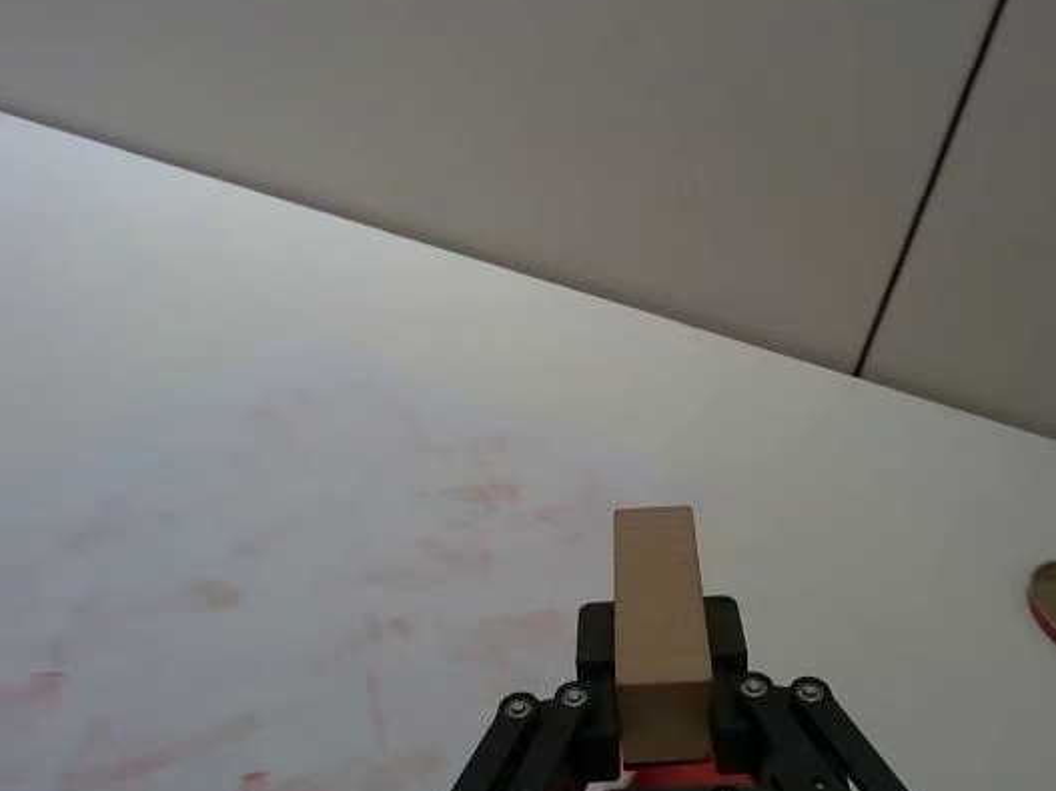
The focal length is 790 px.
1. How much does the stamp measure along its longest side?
5.1cm
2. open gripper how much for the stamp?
1.7cm
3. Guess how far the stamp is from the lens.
15.0cm
